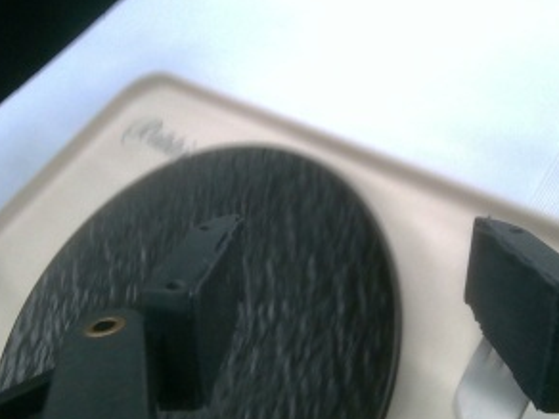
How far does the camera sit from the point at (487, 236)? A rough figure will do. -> ~9 cm
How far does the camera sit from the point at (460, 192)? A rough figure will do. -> ~19 cm
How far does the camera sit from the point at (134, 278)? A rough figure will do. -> ~23 cm
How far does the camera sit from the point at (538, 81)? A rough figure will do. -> ~22 cm
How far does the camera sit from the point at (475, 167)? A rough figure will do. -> ~21 cm
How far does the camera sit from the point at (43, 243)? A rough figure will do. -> ~30 cm
